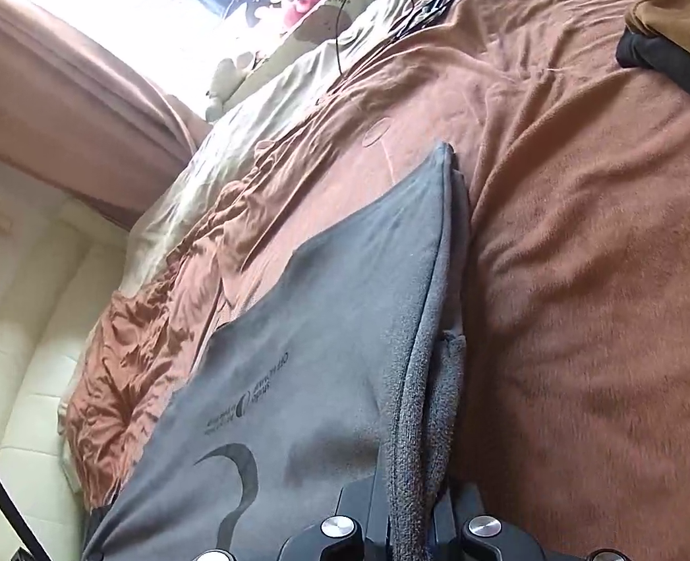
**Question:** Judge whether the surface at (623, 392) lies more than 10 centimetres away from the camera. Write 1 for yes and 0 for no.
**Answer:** 1

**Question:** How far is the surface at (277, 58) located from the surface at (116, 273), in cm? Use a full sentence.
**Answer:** The surface at (116, 273) lies at a distance from the surface at (277, 58) of about 115.0 centimetres.

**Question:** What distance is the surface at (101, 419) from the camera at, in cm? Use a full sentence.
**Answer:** The distance between the lens and the surface at (101, 419) is 107.4 centimetres.

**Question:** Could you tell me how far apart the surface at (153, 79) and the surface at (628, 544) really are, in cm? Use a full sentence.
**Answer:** The 3D distance between the surface at (153, 79) and the surface at (628, 544) comes to 176.2 centimetres.

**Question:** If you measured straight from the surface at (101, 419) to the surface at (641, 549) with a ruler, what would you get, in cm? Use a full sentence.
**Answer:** Measured in 3D, the distance from the surface at (101, 419) to the surface at (641, 549) is 134.6 centimetres.

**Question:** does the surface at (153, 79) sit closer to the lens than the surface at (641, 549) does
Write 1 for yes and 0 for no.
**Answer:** 0

